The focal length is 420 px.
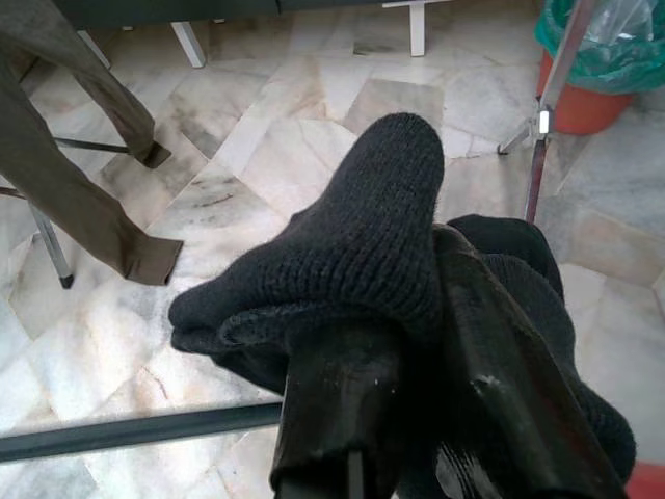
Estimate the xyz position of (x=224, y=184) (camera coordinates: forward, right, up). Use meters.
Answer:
(1.157, -0.300, 0.163)

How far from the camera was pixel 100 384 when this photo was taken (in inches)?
36.91

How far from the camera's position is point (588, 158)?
3.271 ft

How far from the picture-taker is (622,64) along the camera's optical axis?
795mm

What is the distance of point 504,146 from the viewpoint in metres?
1.03

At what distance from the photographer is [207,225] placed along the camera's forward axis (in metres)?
1.10

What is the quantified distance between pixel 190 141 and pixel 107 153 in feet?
0.92

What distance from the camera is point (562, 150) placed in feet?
3.35

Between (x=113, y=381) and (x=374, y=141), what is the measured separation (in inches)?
41.28

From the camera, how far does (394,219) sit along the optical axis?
0.06 metres

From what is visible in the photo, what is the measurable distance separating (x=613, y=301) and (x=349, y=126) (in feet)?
2.51

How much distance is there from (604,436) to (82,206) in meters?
1.01

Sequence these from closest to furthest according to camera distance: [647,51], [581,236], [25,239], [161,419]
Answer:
1. [161,419]
2. [647,51]
3. [581,236]
4. [25,239]

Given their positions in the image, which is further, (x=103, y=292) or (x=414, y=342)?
(x=103, y=292)

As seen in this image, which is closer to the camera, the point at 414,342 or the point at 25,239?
the point at 414,342

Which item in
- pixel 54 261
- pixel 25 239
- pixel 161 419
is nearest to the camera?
pixel 161 419

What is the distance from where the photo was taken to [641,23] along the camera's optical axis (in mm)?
853

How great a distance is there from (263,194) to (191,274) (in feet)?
0.90

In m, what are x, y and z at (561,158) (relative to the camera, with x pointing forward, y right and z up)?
(1.009, 0.547, 0.205)

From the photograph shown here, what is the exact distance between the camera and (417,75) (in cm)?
123.7

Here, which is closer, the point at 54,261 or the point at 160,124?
the point at 54,261

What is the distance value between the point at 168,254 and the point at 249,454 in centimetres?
52.3

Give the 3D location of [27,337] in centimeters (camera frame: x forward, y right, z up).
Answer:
(103.0, -75.6, -23.0)
